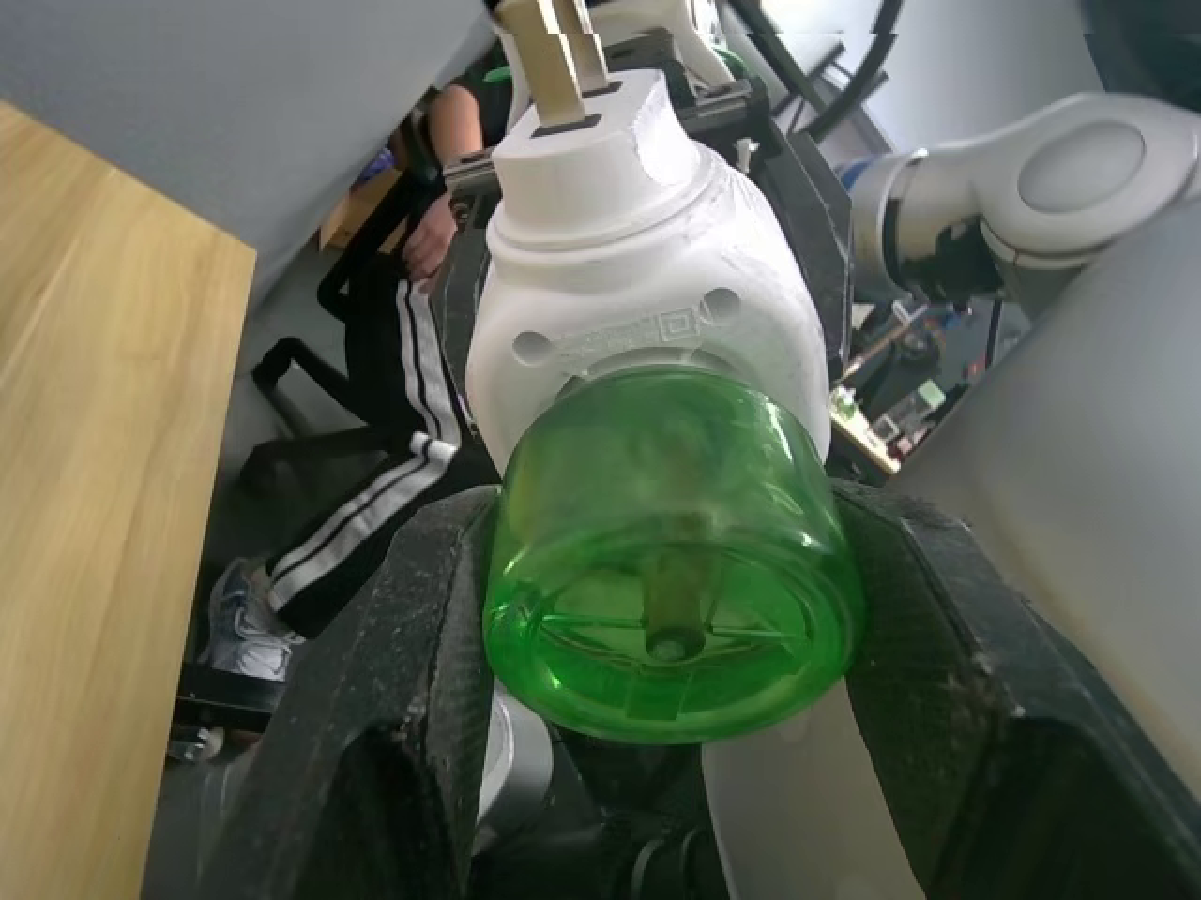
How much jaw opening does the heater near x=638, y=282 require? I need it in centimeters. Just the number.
5.2
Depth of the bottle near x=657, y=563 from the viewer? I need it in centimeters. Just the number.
7.6
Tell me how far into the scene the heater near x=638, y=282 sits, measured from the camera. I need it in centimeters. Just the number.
9.6
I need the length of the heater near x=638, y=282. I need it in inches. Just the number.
3.7
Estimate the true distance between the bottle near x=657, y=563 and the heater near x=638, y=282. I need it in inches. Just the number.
1.5
